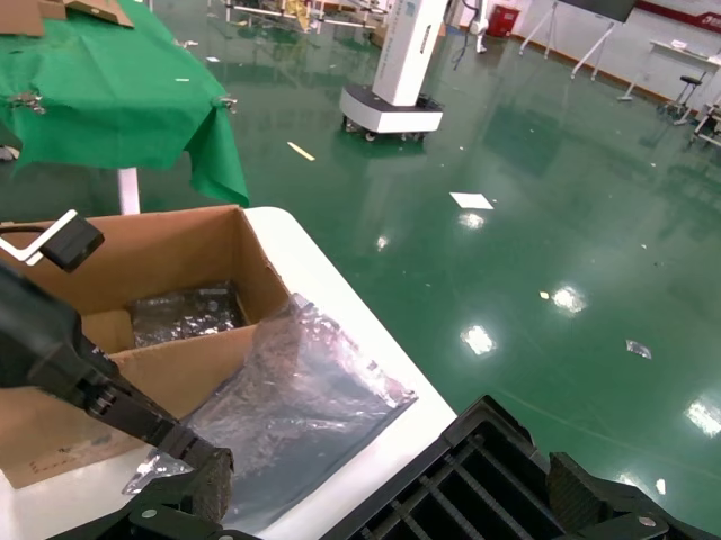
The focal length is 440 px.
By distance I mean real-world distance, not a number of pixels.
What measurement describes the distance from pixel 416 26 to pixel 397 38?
0.539ft

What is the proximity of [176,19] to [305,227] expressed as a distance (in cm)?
361.7

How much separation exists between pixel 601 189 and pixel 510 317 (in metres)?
2.087

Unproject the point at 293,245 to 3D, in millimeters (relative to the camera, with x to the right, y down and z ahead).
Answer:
(-139, -55, 884)

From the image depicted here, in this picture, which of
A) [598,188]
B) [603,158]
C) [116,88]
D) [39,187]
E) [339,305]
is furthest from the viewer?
[603,158]

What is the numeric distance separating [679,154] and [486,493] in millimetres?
5681

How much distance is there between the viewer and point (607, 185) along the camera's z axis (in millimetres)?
3585

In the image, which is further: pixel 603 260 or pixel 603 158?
pixel 603 158

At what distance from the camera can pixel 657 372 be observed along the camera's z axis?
1983 mm

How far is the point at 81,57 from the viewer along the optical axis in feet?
4.347

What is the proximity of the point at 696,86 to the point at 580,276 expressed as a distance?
5.225 meters

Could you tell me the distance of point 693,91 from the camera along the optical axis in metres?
5.809

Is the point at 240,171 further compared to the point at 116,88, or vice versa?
the point at 240,171

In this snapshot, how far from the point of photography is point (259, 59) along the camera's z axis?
4.031 m

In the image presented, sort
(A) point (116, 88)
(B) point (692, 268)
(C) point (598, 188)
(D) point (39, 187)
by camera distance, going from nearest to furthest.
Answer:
(A) point (116, 88) < (D) point (39, 187) < (B) point (692, 268) < (C) point (598, 188)

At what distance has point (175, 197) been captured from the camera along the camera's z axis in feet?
7.095

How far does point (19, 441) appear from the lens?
1.282 ft

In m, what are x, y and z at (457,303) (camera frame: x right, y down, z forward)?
(0.436, 0.138, 2.028)

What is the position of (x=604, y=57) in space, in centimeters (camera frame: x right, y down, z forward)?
(359.2, -320.7, 649.3)

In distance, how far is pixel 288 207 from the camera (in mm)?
2303

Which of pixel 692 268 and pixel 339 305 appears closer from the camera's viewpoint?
pixel 339 305

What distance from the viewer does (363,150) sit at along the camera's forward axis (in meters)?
3.023

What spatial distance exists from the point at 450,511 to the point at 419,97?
3.167 m
